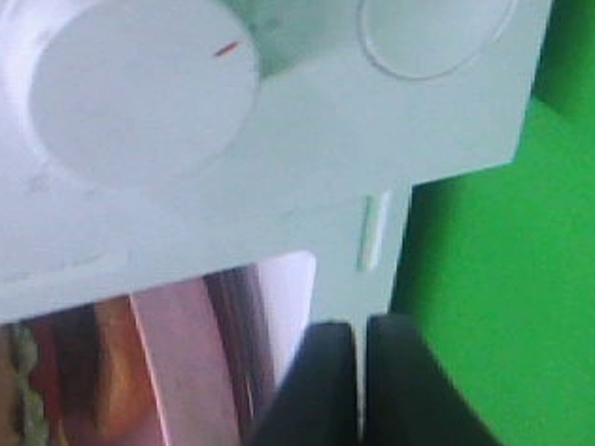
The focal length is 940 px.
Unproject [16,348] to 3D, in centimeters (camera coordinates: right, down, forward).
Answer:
(-10.4, 4.6, 36.2)

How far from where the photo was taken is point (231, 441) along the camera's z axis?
0.320 metres

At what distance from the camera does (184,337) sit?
312 mm

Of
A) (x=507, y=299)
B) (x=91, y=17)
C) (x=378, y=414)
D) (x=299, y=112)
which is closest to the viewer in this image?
(x=378, y=414)

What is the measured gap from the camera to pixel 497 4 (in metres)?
0.171

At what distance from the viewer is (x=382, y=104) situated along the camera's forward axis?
0.176 meters

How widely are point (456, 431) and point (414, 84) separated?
96 mm

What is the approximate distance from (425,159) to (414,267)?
12.2cm

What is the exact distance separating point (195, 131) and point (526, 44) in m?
0.072

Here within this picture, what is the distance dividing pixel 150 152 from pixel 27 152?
0.92 inches

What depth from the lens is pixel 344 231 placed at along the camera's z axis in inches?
10.17

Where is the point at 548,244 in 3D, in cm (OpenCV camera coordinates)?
(6.4, 0.6, 24.0)

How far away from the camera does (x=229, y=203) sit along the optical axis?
17.8 centimetres

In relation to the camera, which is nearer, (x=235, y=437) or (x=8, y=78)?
(x=8, y=78)

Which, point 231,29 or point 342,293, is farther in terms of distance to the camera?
point 342,293

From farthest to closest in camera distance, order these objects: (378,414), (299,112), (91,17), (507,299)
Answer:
1. (507,299)
2. (299,112)
3. (91,17)
4. (378,414)

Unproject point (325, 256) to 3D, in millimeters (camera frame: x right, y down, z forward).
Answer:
(8, 9, 262)

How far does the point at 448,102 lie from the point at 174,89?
0.065 m

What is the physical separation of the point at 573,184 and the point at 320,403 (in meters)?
0.147

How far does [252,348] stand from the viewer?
0.322 meters

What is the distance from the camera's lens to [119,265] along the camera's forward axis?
179mm

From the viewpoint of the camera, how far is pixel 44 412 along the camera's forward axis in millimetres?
371
